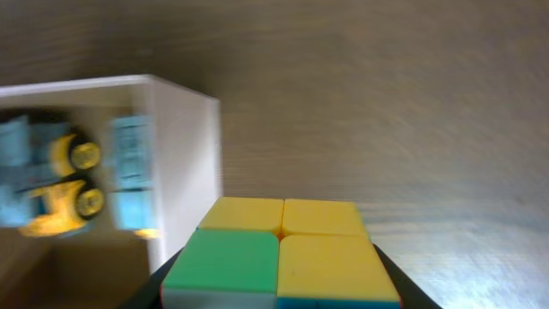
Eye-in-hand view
Could you check if the coloured puzzle cube near <280, 255> is closer to the camera than 4 cm? Reply YES or NO. Answer: NO
